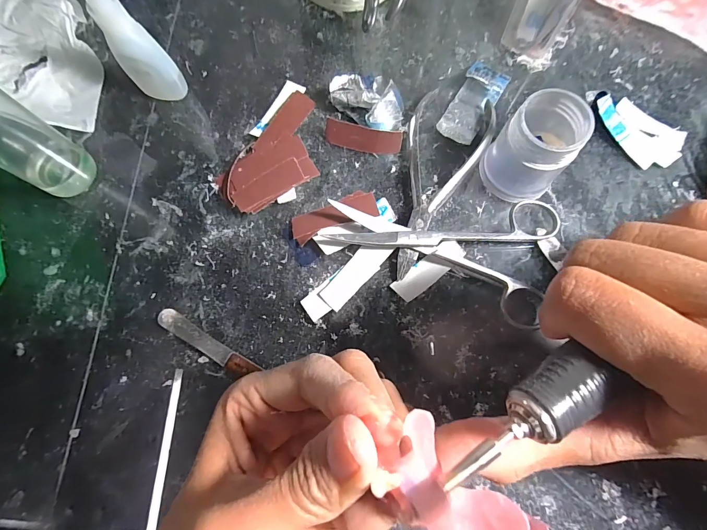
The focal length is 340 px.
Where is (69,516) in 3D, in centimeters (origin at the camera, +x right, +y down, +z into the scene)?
(-14.7, 13.1, 17.9)

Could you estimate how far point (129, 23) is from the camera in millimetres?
194

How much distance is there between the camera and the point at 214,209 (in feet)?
0.721

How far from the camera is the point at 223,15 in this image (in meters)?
0.260

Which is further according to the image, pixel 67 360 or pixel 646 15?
pixel 646 15

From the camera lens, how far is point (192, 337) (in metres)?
0.195

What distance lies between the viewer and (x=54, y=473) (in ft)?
0.606

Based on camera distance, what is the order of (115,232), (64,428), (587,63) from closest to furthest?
(64,428)
(115,232)
(587,63)

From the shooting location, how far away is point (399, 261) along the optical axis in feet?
0.662

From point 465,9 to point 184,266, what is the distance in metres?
0.271

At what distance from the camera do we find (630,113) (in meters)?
0.227

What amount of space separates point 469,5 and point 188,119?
0.222 m

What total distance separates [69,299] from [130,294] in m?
0.035

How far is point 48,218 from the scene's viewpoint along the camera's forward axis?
0.720 feet

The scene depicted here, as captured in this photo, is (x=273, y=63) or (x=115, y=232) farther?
(x=273, y=63)

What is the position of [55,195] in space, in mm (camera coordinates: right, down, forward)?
(-192, -45, 222)

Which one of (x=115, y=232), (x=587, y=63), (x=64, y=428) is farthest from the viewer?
(x=587, y=63)

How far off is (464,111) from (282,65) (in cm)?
13.2

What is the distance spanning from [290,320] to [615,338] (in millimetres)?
154

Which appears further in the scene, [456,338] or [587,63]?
[587,63]

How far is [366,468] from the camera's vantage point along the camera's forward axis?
8.4 centimetres

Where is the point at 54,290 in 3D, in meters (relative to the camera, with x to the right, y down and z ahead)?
(-0.180, 0.015, 0.207)

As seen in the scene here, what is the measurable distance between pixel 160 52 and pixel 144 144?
5.8cm
